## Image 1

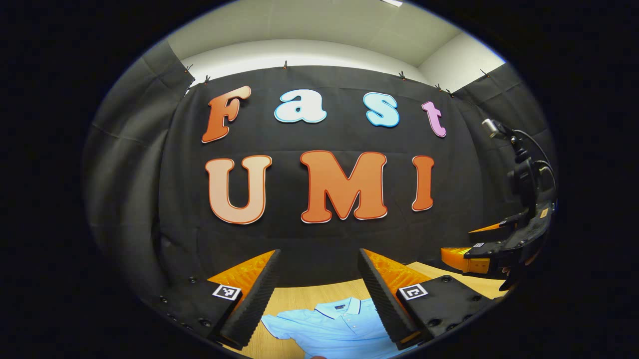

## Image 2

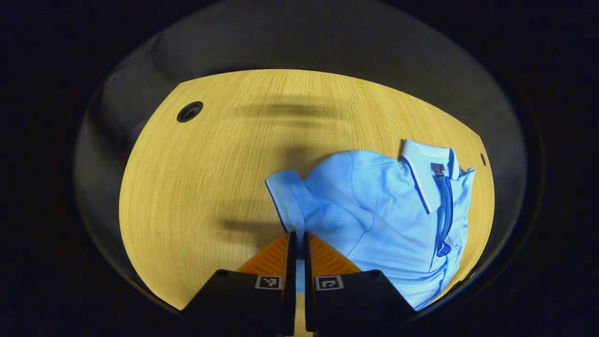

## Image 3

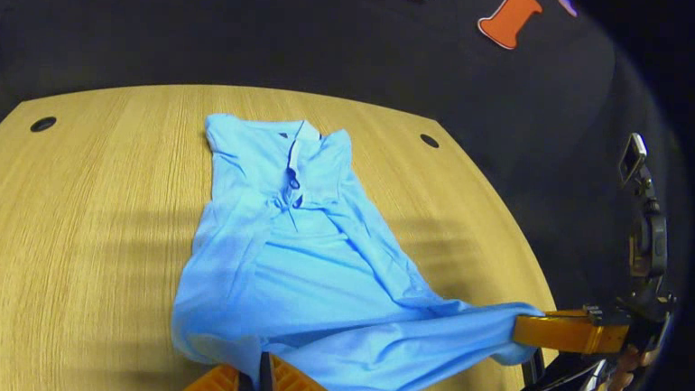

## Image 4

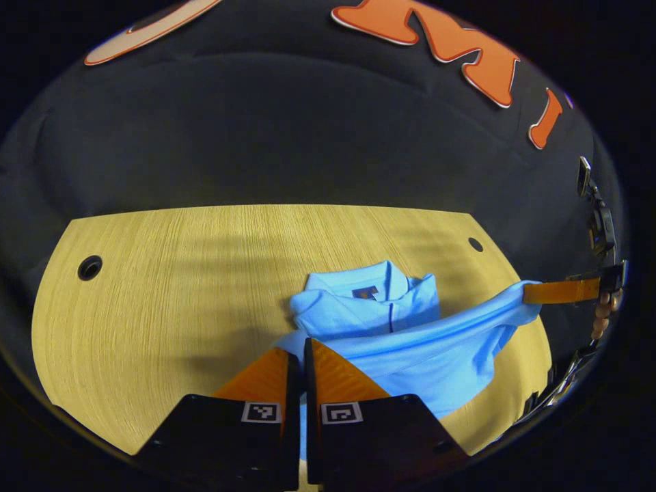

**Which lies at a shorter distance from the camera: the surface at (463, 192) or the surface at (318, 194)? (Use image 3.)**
That would be the surface at (318, 194).

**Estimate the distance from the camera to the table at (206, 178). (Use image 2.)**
It's 153 mm away.

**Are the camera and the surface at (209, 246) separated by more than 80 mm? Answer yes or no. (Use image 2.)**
yes

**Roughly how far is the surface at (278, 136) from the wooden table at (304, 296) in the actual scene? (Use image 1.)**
roughly 767 mm

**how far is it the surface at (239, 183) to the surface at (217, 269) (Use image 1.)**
About 497 mm, straight-line.

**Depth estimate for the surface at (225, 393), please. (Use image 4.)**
69 mm, roughly.

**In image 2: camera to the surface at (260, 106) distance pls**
It's roughly 199 mm from the lens.

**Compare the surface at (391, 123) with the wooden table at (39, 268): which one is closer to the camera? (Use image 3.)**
The wooden table at (39, 268) is the nearer one.

